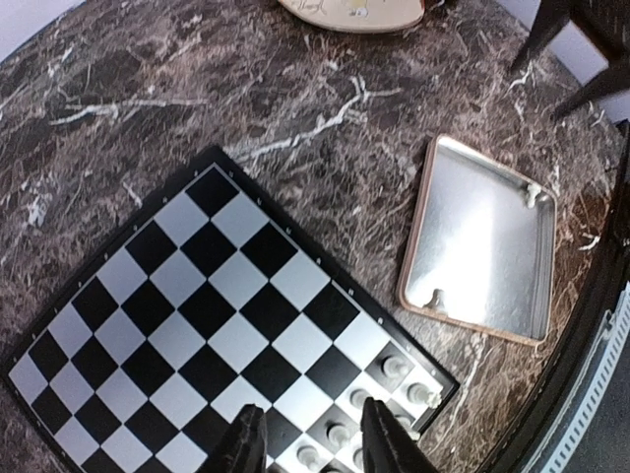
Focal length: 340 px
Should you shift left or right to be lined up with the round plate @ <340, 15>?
Right
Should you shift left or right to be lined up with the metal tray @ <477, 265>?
Right
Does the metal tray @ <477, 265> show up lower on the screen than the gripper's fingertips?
No
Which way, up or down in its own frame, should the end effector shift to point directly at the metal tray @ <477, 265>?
Down
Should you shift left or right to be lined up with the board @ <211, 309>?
Left
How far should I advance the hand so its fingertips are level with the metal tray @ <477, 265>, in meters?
0.188 m
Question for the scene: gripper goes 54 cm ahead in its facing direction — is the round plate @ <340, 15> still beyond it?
No
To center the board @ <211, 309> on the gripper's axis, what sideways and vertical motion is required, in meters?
0.071 m to the left / 0.053 m down
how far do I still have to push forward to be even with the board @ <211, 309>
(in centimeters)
12.6 cm
